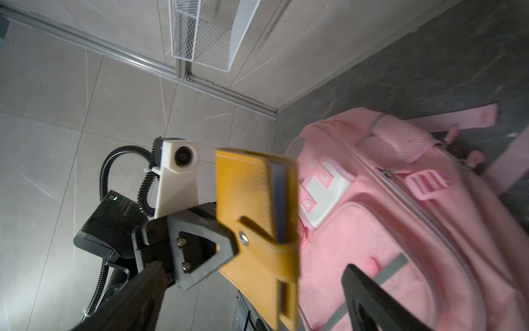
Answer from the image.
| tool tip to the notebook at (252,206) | 33 mm |
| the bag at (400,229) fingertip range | 217 mm |
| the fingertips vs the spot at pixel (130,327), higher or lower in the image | higher |
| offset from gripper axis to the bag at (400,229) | 177 mm right / 74 mm down |
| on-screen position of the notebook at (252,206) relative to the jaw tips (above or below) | above |
